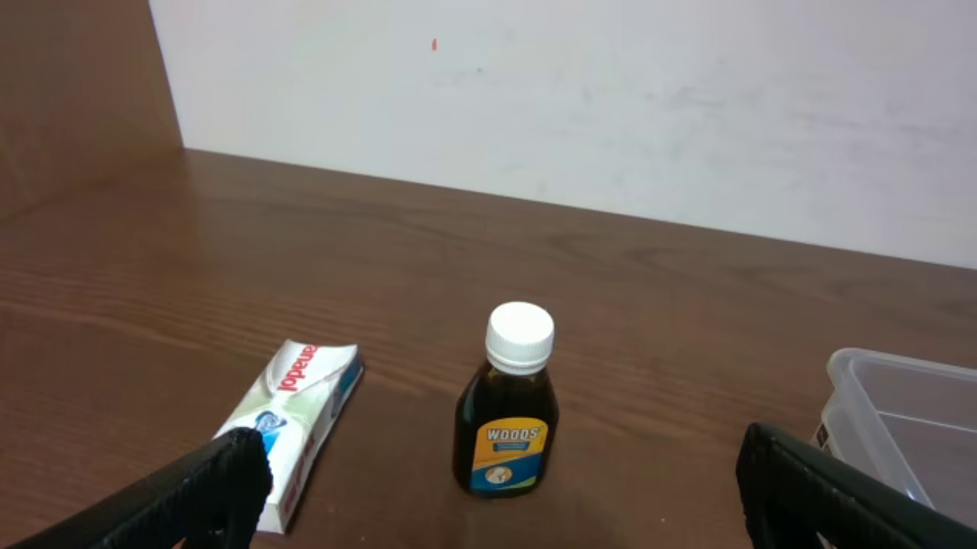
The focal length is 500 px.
Looking at this photo, what's the depth of the white toothpaste box at pixel 290,406, in cm?
Roughly 26.9cm
what depth is the bottle at pixel 507,412 at
Measure in cm.
Roughly 23.1cm
From this photo, how wide is the white cap at pixel 521,321, in cm?
Roughly 2.9cm
